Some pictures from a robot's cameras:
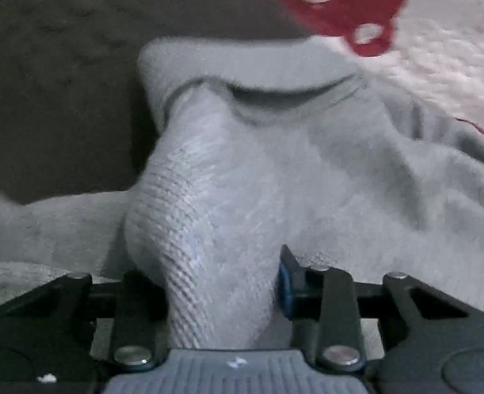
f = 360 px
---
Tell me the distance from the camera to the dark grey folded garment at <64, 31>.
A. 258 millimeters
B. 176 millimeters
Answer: B
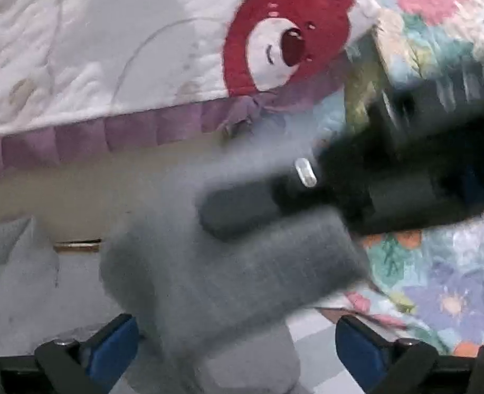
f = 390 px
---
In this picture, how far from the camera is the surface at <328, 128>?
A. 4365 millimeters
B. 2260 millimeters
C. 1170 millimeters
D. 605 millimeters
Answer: D
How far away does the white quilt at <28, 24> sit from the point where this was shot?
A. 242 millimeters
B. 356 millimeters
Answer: B
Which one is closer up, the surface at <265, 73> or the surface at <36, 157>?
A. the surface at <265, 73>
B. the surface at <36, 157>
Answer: B
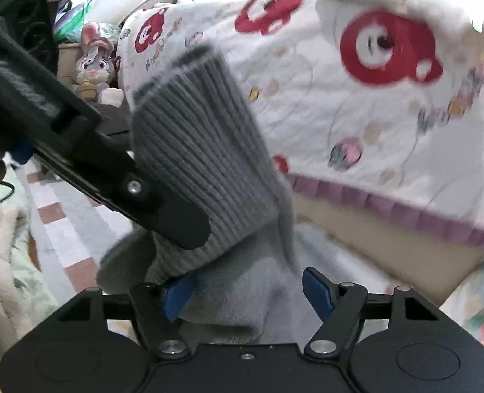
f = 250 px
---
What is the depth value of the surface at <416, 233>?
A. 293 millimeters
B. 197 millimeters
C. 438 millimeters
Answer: C
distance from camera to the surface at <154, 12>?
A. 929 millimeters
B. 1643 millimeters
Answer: A
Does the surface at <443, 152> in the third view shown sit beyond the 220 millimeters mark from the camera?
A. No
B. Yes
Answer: B
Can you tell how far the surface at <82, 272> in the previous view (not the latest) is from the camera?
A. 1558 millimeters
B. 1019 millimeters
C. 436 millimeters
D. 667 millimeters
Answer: C
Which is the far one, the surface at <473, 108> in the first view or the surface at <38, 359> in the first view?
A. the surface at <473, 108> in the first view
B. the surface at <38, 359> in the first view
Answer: A
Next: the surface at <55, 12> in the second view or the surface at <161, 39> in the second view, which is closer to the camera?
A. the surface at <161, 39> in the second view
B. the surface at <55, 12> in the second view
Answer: B
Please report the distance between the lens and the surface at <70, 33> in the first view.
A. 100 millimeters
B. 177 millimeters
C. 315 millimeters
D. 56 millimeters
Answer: B
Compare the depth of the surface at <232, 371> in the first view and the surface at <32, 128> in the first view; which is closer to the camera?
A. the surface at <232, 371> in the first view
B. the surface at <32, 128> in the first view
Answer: A
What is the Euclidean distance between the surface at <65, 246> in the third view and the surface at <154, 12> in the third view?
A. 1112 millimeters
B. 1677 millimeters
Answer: A
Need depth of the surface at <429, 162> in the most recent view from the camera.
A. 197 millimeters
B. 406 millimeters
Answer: B
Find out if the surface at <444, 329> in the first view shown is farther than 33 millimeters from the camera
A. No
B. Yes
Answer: B
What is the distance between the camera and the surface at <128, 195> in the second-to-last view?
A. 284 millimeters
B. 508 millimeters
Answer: B
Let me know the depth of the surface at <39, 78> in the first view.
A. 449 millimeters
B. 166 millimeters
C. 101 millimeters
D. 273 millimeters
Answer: B
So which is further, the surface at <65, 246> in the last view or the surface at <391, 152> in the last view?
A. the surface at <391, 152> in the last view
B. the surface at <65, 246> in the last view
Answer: A
